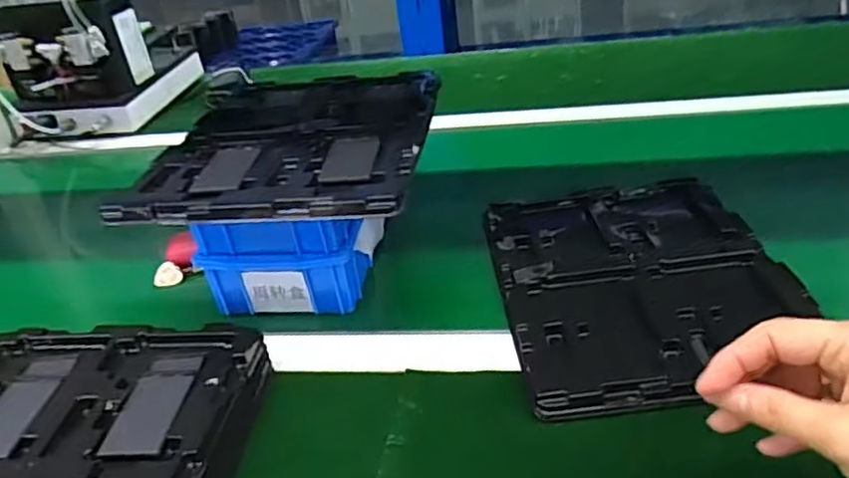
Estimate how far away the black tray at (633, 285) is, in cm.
53.8
